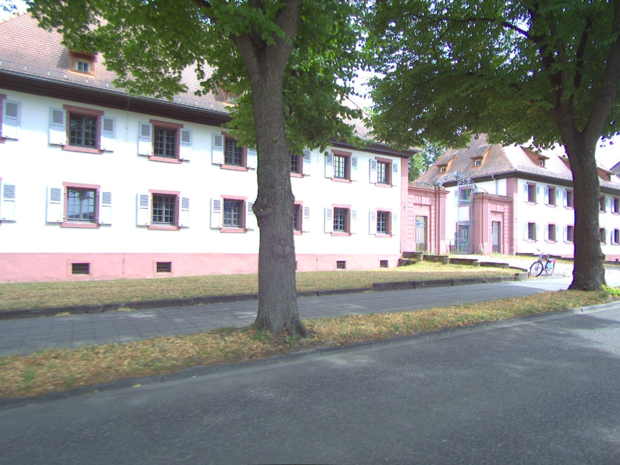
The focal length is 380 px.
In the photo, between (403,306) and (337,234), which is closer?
(403,306)

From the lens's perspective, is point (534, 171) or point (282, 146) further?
point (534, 171)

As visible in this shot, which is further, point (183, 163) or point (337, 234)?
point (337, 234)

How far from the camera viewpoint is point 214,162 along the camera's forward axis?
17.9 m

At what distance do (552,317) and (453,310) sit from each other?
6.48ft

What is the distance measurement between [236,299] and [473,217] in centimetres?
2470

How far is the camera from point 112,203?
1554 cm

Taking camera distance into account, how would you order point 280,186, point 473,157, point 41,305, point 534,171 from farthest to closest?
point 473,157
point 534,171
point 41,305
point 280,186

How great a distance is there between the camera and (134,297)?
26.5 ft

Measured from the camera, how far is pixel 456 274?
1358 cm

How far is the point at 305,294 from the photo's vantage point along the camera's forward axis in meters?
9.73

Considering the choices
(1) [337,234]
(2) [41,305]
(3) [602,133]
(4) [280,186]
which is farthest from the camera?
(1) [337,234]

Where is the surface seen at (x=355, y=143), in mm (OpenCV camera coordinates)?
(889, -1699, 7660)

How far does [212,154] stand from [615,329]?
1565 cm

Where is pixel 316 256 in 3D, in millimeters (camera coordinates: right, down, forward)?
(343, 1279, 20844)

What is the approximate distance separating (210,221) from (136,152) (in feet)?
13.8

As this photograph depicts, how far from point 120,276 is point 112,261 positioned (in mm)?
1707

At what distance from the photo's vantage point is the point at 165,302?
8.10 meters

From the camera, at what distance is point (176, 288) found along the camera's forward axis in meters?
9.41

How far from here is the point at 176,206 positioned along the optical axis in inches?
665

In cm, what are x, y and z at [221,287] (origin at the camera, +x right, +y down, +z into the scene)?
(-229, 136, 972)

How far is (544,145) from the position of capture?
1274cm

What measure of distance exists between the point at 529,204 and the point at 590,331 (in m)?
29.0
